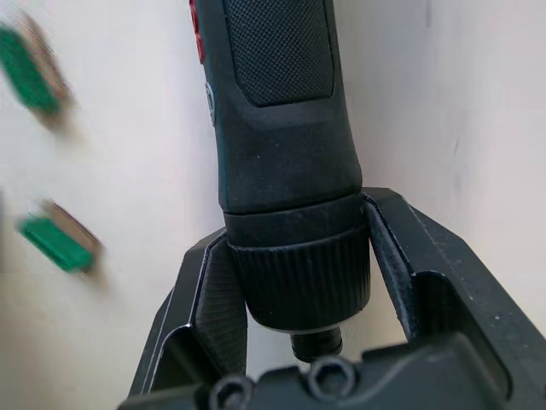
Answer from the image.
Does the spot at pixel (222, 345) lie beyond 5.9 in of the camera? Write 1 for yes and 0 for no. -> 0
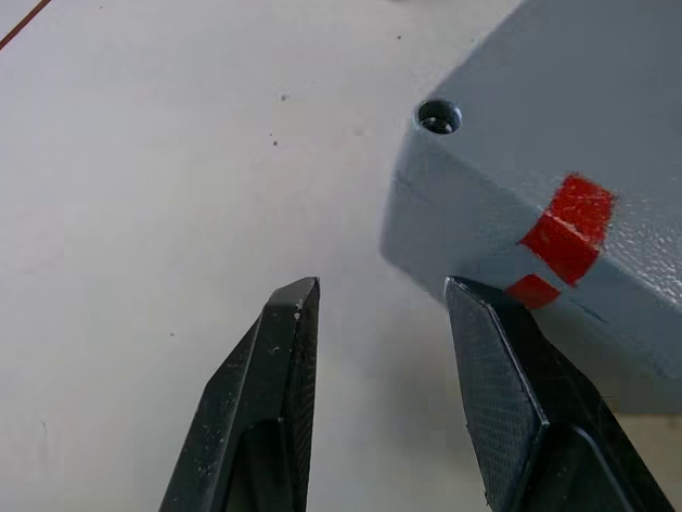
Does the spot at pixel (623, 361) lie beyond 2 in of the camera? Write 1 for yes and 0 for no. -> 1
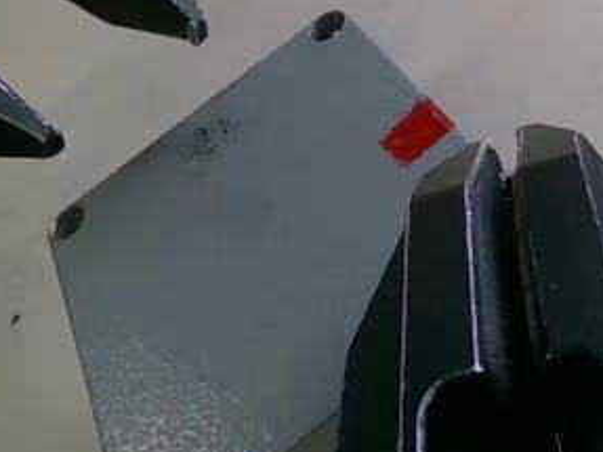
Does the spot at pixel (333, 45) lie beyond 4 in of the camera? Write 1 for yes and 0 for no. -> 1
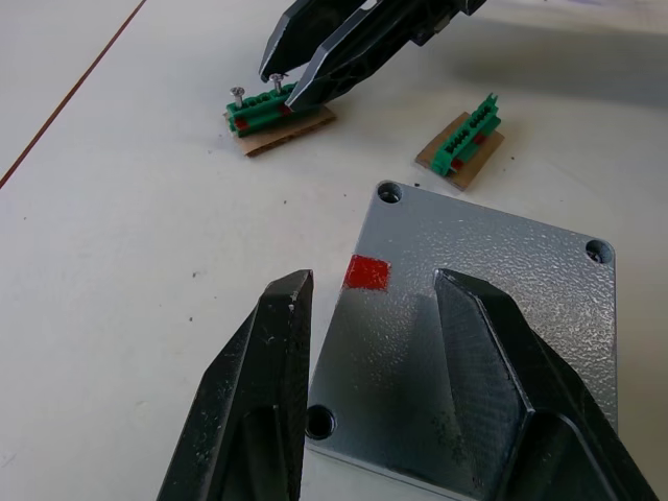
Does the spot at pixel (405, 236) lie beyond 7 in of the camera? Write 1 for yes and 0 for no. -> 0
